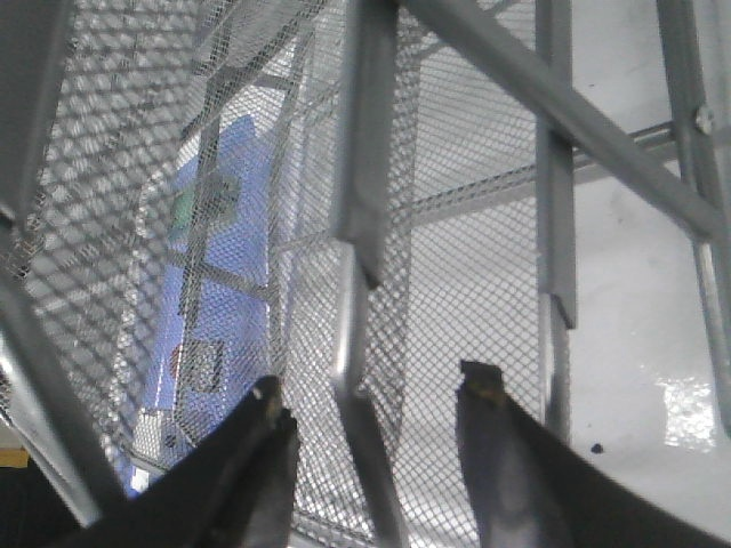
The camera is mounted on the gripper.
Estimate how far from the lens point (691,433) is. Answer in m.
0.173 m.
what is distance between point (594,272) and point (442,176)
Answer in m.
0.096 m.
How far is point (705,147) from where the picture was taken? Answer in m.
0.169 m.
What depth would a depth sensor at the camera report for point (366,311)? Answer in m.
0.101 m.
How far would I have to move to get from point (366,311) to point (691,433) in a straight line? Answer in m.
0.131 m.
Let me know the depth of point (385,119). Answer in m.
0.107 m.
Where along the depth axis is point (540,459), counting from the camera? Answer in m.
0.079 m.
